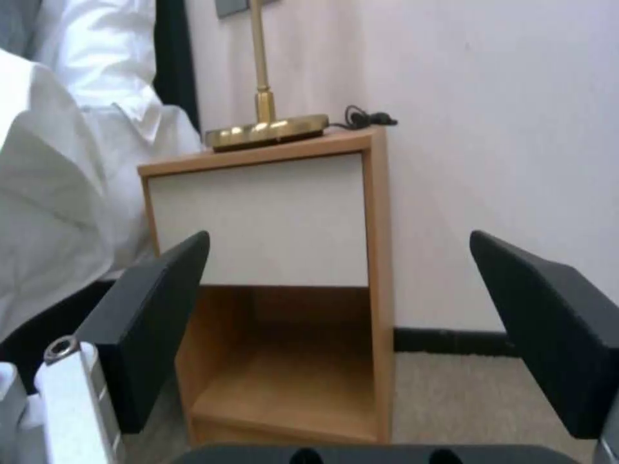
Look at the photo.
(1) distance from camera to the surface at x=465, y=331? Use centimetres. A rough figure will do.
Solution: Approx. 76 cm.
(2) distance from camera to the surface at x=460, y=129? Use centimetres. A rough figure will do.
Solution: Approx. 67 cm.
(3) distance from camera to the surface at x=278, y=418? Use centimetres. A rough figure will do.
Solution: Approx. 58 cm.
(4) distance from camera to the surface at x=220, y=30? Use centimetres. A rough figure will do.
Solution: Approx. 77 cm.
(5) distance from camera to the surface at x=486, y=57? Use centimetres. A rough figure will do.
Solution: Approx. 63 cm.
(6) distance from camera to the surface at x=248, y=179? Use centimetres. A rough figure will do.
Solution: Approx. 47 cm.
